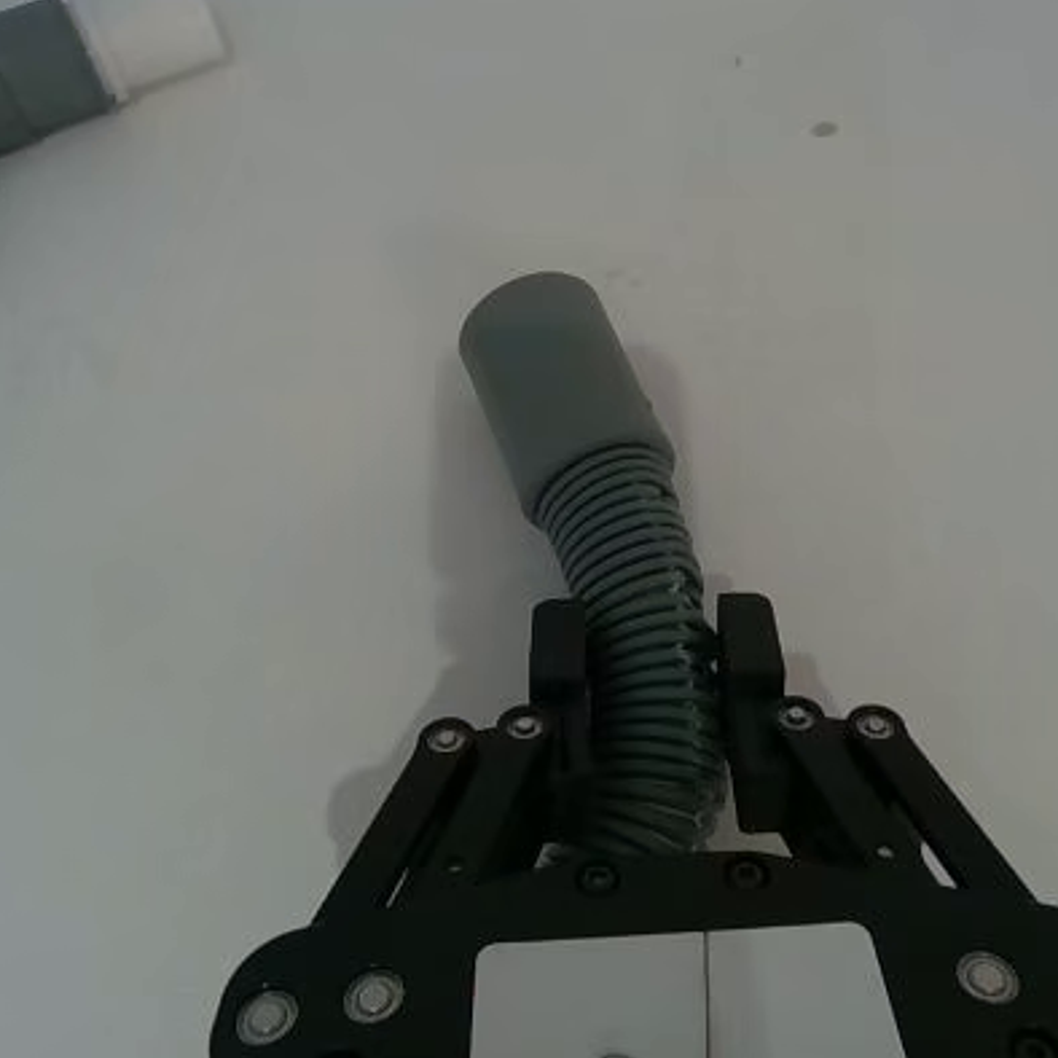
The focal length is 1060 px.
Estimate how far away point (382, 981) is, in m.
0.105
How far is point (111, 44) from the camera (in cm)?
21.7
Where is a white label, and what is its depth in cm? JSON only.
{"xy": [707, 1035], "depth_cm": 9.7}
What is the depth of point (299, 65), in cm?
22.8
